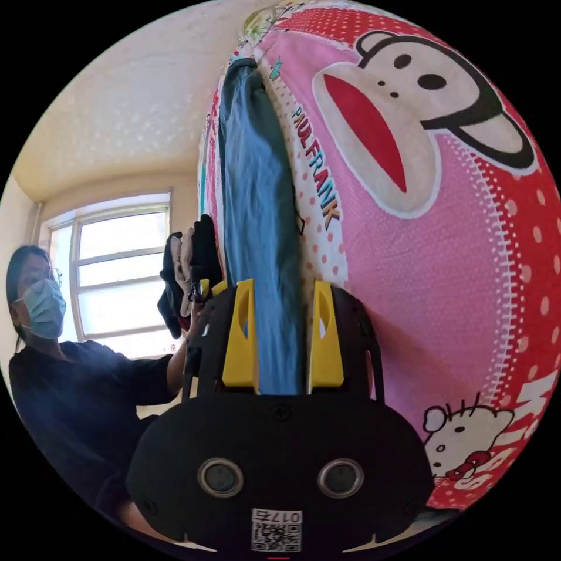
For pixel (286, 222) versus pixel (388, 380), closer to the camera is pixel (388, 380).
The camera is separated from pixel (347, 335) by 8 cm.
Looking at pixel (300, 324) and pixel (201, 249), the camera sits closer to pixel (300, 324).
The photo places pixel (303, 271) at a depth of 16 cm.
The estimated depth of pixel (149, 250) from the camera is 134 cm.
